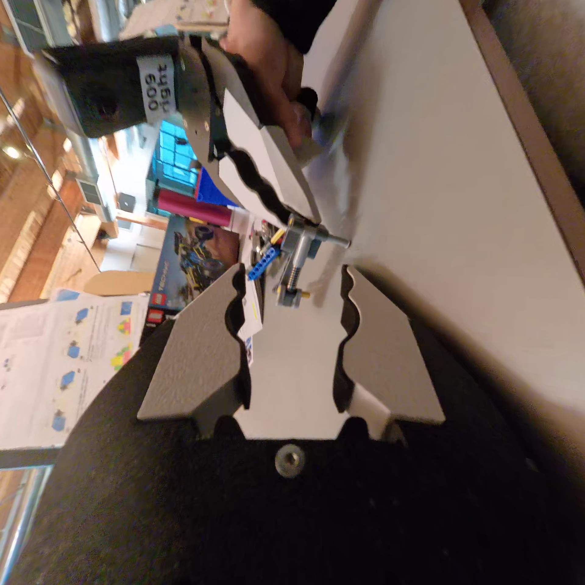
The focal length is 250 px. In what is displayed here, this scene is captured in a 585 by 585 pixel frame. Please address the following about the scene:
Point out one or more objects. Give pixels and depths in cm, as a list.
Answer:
- assembly (296, 253): 16.2 cm

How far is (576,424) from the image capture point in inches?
2.38

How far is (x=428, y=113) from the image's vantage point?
0.121 m

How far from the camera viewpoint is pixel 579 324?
6.3 centimetres

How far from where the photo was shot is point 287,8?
0.566 ft

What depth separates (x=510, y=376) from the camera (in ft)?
0.242

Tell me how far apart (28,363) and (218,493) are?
0.710 m

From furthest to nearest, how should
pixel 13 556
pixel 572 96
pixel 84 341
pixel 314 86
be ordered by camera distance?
pixel 13 556
pixel 84 341
pixel 314 86
pixel 572 96

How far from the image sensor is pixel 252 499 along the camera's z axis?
0.045 metres

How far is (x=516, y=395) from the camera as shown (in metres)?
0.072

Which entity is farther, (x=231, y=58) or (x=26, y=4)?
(x=26, y=4)

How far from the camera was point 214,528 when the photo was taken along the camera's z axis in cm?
4.1

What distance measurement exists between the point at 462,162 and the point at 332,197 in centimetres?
10.4

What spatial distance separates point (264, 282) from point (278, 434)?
6.81 inches

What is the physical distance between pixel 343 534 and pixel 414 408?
1.35 inches

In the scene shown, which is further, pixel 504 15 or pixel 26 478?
pixel 26 478

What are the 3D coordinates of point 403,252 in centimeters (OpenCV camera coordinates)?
(5.4, -1.9, 11.9)

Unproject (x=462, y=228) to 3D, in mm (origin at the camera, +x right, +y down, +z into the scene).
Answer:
(66, -25, 95)
